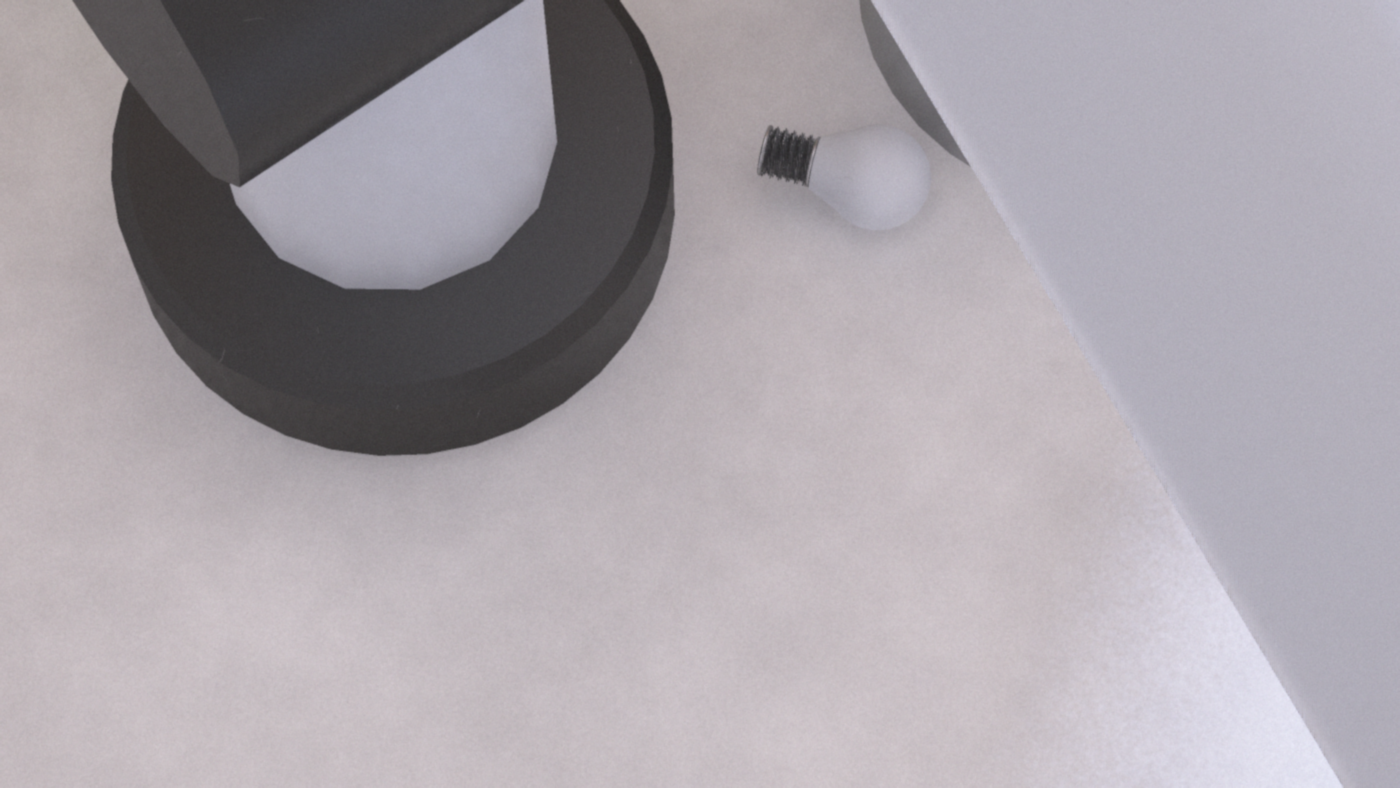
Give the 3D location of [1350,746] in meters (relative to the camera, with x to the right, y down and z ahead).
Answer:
(0.049, 0.027, 0.256)

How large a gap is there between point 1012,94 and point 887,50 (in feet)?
1.677

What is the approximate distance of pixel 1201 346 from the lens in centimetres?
24.8

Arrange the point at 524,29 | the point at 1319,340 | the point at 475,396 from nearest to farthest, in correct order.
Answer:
the point at 1319,340 → the point at 524,29 → the point at 475,396

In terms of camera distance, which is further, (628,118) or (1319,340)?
(628,118)

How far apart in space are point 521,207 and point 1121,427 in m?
0.140

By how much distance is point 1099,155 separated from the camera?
0.809ft

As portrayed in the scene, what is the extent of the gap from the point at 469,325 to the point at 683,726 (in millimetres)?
96

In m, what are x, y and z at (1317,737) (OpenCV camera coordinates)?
(0.049, 0.027, 0.270)

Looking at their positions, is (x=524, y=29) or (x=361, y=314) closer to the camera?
(x=524, y=29)

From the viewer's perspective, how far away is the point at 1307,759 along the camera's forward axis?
2.337 feet

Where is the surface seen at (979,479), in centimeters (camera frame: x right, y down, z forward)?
(6.1, 1.9, 73.6)

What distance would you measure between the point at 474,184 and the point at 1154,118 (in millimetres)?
448

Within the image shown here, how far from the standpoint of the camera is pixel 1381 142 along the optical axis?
0.766 ft

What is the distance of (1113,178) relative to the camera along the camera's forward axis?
24.7cm

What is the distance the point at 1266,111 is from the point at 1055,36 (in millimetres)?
17

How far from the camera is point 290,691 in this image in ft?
2.359

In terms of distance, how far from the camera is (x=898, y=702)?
71.8 centimetres

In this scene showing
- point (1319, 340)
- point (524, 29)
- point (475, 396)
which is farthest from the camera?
point (475, 396)

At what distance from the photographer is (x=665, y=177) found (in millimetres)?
728

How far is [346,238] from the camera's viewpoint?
2.271ft

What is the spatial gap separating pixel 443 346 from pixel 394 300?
1.5cm
